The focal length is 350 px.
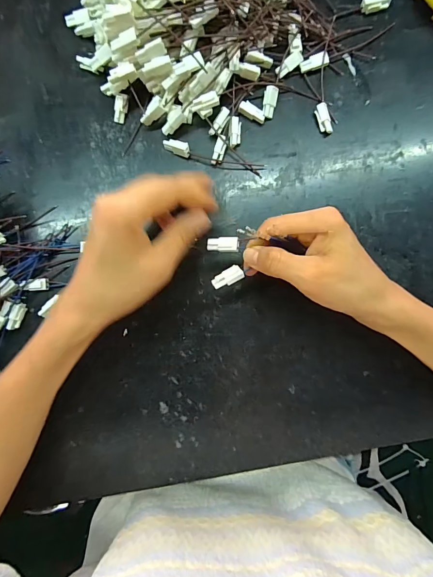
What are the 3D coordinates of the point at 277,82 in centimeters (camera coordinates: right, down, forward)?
(5.6, -18.8, 31.1)

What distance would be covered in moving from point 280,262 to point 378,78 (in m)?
0.211

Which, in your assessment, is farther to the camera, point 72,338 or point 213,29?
point 213,29

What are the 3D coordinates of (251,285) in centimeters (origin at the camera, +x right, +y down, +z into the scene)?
(3.2, -0.3, 30.8)

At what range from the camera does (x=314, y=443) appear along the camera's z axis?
0.303 metres

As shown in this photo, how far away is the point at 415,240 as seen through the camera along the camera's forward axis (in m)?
0.300

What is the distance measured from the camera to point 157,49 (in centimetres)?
27.8

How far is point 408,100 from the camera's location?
11.92 inches

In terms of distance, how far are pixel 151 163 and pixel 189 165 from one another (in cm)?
3.5

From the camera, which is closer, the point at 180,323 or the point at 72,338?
the point at 72,338

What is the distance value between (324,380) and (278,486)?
11.3 centimetres

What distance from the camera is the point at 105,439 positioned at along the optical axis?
0.322m

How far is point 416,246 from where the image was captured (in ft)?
0.983

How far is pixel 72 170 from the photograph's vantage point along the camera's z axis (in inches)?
12.90

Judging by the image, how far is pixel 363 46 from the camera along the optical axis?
30.9 cm

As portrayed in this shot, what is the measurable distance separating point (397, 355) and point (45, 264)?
1.070 ft

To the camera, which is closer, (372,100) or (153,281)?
(153,281)

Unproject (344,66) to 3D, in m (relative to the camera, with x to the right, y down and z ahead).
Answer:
(0.117, -0.203, 0.309)

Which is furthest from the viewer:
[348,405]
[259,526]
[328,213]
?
[348,405]

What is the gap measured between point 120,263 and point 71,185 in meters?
0.148

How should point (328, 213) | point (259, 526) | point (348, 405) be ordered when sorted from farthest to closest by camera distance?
point (348, 405) → point (259, 526) → point (328, 213)

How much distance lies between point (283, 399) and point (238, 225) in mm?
159

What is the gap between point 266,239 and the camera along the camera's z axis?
252 mm
